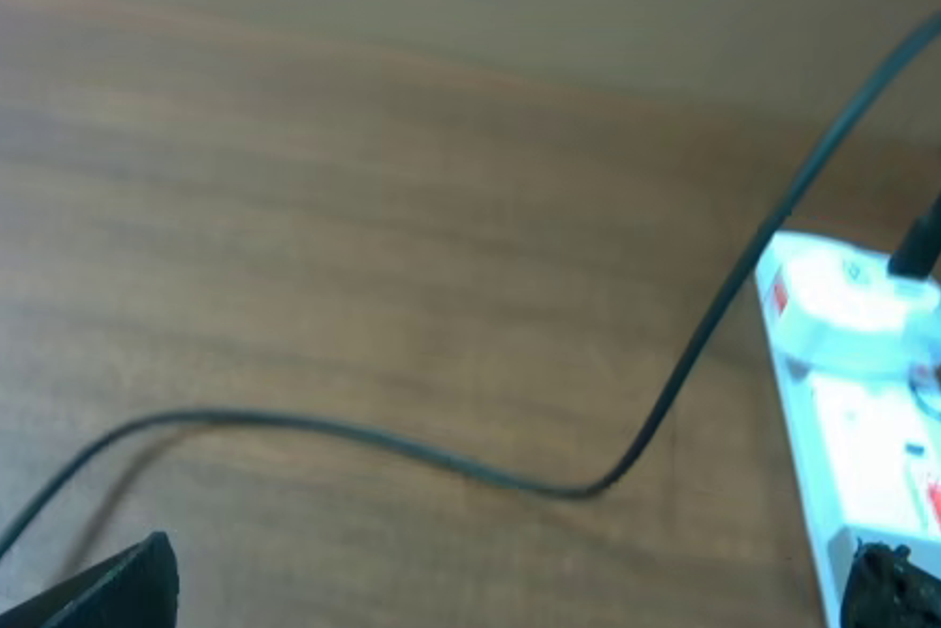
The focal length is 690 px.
The white adapter block near (890, 479) lies ahead of the gripper tips, along the gripper axis, by 125 millimetres.
The lateral move that lines the hand up with the white adapter block near (890, 479) is 131 millimetres right.
